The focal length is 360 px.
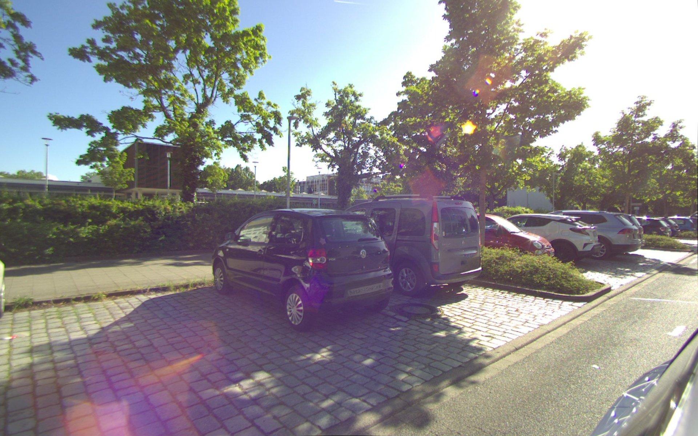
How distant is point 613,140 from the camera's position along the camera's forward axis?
18.0 m

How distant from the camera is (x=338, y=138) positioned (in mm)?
17663

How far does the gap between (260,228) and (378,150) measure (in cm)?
1105

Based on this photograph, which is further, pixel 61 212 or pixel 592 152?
pixel 592 152

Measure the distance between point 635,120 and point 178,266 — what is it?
2082 centimetres

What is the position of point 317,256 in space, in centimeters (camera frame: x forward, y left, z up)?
(462, 35, -53)

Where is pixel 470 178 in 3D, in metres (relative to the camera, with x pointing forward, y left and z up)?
(29.58, -10.36, 2.77)

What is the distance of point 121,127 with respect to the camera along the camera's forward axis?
12911mm

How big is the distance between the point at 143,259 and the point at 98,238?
1.28 metres

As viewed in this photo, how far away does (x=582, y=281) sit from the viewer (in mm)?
7092

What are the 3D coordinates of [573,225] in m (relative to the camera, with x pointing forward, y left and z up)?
(11.00, -6.99, -0.33)

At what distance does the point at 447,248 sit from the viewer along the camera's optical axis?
251 inches

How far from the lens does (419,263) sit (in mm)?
6482

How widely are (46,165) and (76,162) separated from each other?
15.9m

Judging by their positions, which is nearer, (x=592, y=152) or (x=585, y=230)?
(x=585, y=230)

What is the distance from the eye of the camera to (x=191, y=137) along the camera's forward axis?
1206 centimetres

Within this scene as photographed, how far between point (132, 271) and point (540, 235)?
1024 cm

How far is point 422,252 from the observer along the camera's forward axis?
639 centimetres

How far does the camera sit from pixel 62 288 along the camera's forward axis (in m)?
6.25

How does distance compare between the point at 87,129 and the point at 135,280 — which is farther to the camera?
the point at 87,129

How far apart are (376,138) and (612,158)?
1275cm

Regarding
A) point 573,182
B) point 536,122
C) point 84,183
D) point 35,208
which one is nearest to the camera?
point 536,122

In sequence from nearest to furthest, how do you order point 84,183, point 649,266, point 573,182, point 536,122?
point 536,122 → point 649,266 → point 573,182 → point 84,183
